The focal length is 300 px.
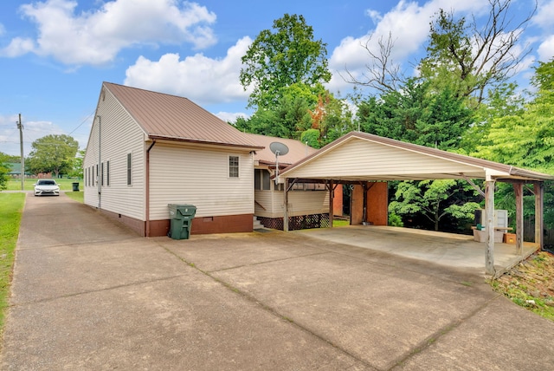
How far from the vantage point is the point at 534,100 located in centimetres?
1292

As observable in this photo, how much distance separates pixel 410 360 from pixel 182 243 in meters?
7.92

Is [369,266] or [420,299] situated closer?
[420,299]

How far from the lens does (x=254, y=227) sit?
13.9 metres

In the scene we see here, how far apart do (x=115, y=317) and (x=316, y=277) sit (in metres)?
3.81

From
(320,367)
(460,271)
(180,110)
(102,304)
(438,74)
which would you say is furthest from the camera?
(438,74)

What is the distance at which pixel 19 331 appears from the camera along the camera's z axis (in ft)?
12.3

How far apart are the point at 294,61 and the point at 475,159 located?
31.1 meters

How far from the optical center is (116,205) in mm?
13062

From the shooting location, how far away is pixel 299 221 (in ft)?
50.4

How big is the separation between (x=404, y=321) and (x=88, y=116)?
20026mm

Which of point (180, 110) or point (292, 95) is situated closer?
point (180, 110)

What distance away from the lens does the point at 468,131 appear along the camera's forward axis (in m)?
15.2

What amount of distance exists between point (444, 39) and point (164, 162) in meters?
22.5

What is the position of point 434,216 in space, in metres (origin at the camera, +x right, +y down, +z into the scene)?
(9.09, 1.78, 17.16)

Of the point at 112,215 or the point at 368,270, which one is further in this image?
the point at 112,215

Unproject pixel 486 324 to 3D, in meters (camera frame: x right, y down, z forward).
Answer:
(3.03, 2.01, 4.29)

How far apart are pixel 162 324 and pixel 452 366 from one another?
139 inches

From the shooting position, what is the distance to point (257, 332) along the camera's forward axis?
3844mm

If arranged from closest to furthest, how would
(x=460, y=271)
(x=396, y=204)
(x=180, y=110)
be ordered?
(x=460, y=271)
(x=180, y=110)
(x=396, y=204)

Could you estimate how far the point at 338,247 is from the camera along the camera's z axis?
9891 millimetres

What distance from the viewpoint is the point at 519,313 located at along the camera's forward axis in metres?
4.78

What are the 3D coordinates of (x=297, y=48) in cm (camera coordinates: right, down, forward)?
(237, -1587, 3450)
